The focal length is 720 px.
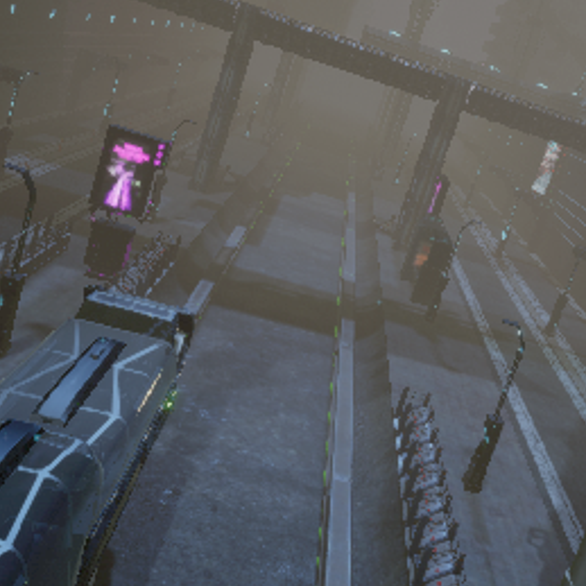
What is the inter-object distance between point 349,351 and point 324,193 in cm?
3337

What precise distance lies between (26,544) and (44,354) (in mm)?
5514

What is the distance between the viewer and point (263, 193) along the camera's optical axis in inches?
2115

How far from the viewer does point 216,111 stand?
45.7 meters

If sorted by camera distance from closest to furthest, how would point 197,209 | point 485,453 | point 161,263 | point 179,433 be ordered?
1. point 485,453
2. point 179,433
3. point 161,263
4. point 197,209

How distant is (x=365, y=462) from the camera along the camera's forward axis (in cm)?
2506

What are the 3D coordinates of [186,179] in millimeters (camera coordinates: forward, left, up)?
(49672, 6499, 7725)

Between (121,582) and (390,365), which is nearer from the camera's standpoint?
(121,582)

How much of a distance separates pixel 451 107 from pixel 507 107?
4.36 meters

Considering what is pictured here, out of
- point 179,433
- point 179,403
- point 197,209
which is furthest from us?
point 197,209

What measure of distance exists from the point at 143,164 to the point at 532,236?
129ft

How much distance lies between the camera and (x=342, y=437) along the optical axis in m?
25.2

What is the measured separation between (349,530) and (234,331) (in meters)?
13.3

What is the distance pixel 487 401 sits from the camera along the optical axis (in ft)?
97.3

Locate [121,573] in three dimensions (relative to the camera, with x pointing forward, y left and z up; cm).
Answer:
(1892, 362, -627)

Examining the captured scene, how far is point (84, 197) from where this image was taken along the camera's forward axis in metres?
40.4

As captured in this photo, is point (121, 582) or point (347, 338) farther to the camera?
point (347, 338)

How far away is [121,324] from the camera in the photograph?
710 inches

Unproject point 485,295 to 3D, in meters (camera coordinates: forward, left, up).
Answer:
(43.86, -12.07, -0.07)

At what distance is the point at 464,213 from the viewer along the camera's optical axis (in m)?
67.6

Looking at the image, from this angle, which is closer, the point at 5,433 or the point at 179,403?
the point at 5,433

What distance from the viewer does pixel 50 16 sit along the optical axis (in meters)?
50.9

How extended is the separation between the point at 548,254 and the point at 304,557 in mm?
42716
